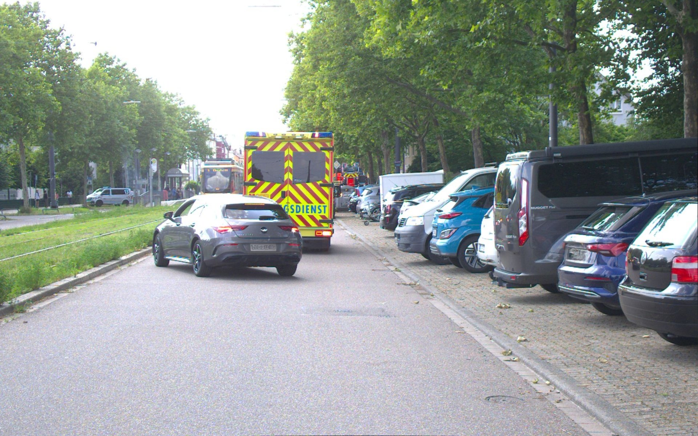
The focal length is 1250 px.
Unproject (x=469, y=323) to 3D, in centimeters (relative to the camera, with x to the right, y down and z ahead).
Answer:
(146, 130, 1482)

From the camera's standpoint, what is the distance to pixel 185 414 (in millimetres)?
8599

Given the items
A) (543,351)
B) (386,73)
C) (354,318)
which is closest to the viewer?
(543,351)

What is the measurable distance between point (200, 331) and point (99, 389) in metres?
3.76

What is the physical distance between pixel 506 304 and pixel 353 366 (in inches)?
249

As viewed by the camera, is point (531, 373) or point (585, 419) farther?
point (531, 373)

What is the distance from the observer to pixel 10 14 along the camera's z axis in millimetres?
74804

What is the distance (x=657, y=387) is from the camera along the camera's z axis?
953 cm

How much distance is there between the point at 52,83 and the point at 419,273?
58.4 metres

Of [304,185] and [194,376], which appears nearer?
[194,376]

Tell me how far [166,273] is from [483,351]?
10.9 metres

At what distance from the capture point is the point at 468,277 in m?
21.9

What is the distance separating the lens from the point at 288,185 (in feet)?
97.7

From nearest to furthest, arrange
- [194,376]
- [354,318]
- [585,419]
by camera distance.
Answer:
[585,419], [194,376], [354,318]

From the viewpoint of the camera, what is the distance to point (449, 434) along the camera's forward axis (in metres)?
8.01

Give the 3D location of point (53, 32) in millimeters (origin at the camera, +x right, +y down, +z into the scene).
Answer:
(-17507, -10759, 74463)

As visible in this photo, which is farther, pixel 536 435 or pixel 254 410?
pixel 254 410

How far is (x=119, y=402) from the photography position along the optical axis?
9107mm

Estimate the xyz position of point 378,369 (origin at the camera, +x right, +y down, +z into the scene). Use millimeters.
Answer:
(274, 1347, 10806)

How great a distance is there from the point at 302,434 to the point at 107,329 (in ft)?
19.6

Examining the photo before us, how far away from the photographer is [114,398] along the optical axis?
9247 mm

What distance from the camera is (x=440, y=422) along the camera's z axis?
844cm

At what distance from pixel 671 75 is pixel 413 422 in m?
31.6
